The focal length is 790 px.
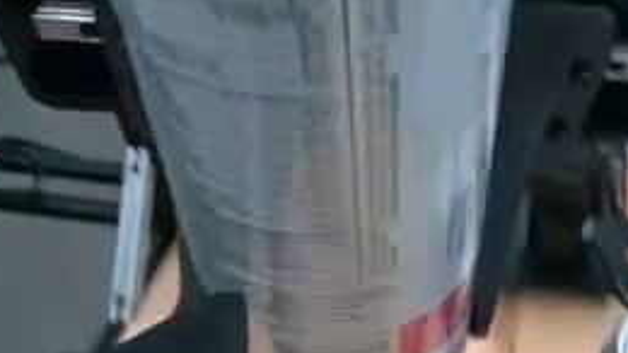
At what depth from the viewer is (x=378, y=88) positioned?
0.327 feet

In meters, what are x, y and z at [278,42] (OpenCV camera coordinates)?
(-0.004, -0.016, 0.094)

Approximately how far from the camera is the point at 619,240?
66.7 cm

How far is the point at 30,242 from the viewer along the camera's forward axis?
1.93 meters

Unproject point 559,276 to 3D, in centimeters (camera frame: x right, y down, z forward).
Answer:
(21.5, 8.8, 66.3)

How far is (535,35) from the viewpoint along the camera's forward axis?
0.632ft

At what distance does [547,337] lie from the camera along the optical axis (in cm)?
63.5

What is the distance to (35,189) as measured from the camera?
843 mm

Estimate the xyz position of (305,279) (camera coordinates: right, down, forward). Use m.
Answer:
(-0.001, 0.017, 0.129)

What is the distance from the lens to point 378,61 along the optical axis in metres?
0.10

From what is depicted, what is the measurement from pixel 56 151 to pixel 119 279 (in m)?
0.22

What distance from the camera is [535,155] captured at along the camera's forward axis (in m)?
0.19

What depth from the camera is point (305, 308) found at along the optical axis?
13.4 cm
